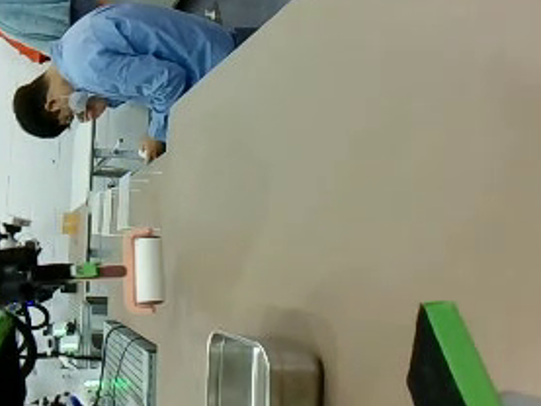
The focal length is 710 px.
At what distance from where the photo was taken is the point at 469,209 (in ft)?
1.456

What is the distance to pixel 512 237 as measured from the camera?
1.319 ft

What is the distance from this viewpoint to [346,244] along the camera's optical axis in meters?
0.596

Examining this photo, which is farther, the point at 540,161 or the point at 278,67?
the point at 278,67

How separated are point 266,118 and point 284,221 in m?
0.133

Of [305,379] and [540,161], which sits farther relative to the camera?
[305,379]

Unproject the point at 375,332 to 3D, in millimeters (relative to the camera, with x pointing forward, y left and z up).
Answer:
(540, -82, -101)

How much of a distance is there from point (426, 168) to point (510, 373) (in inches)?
6.43

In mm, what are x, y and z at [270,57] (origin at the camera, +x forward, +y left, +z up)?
(795, -1, 165)

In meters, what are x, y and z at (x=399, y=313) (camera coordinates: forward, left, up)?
(0.511, -0.094, -0.081)

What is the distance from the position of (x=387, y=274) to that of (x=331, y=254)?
0.100 metres

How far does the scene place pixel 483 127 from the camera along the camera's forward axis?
1.425 feet

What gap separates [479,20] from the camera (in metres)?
0.442

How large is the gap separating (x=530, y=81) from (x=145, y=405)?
201.7 centimetres

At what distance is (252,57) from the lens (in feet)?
2.799

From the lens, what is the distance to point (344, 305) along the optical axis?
1.952 ft

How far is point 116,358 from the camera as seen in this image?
278.3 cm

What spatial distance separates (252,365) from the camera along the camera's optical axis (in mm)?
755

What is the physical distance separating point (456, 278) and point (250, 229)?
399mm

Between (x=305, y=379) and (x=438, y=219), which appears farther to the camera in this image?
(x=305, y=379)

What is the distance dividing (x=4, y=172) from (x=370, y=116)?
3775 mm

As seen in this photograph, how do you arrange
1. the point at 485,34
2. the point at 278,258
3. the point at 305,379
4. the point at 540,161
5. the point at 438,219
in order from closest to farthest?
the point at 540,161
the point at 485,34
the point at 438,219
the point at 305,379
the point at 278,258

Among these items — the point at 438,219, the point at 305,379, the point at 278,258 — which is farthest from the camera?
the point at 278,258
